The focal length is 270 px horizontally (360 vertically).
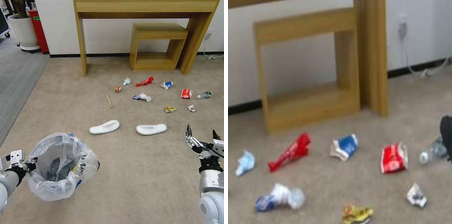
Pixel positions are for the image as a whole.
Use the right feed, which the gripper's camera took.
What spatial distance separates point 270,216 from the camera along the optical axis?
922mm

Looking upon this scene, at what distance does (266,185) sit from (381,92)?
0.79 m

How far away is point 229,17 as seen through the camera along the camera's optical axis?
1790 mm

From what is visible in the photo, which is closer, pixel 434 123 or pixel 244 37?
pixel 434 123

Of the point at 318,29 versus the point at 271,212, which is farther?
the point at 318,29

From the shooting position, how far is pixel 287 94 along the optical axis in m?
1.86

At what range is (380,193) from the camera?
3.256 ft

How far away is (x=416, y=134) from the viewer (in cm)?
137.1

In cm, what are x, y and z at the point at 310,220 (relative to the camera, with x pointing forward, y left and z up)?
(88.8, 10.0, -27.5)

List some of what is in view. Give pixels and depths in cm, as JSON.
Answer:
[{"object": "red packet", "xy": [393, 158], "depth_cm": 111.3}, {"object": "red wrapper", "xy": [289, 151], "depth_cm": 121.0}, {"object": "blue-white carton", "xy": [343, 145], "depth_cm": 123.5}, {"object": "yellow wrapper", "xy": [356, 216], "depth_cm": 85.5}]

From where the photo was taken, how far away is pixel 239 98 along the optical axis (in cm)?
189.4

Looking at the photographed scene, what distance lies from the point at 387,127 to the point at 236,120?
101.2cm

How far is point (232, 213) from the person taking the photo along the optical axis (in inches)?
37.24

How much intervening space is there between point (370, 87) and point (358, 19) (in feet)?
1.08

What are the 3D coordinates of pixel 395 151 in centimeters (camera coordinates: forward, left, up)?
(115.2, -22.6, -12.3)

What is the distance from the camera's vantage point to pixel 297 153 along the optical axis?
122.8cm

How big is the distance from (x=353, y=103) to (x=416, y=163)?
0.62m

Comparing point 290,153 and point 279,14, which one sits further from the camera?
point 279,14
